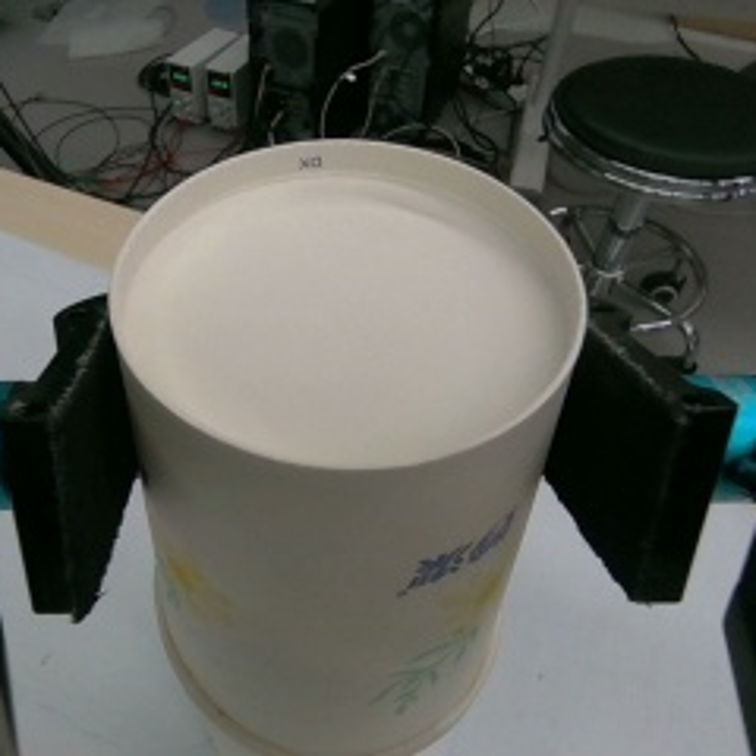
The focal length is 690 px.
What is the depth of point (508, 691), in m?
0.25
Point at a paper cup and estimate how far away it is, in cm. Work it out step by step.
Pixel: (348, 297)
Endpoints: (140, 448), (546, 448)
Size in pixels = 546 - 140 = 406 px
Real size ≈ 5.1 cm
Distance = focal length × real size / size in pixels = 690 × 5.1 / 406 = 8.7 cm
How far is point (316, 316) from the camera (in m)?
0.09
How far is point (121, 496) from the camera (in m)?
0.10
